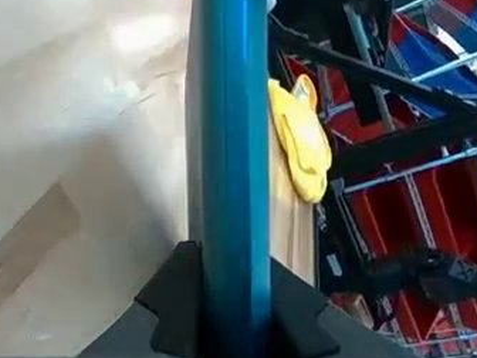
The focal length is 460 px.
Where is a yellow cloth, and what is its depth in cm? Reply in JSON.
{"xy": [303, 141], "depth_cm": 55.5}
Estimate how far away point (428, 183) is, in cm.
174.8
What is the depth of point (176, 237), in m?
0.252
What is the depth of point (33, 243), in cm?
15.7
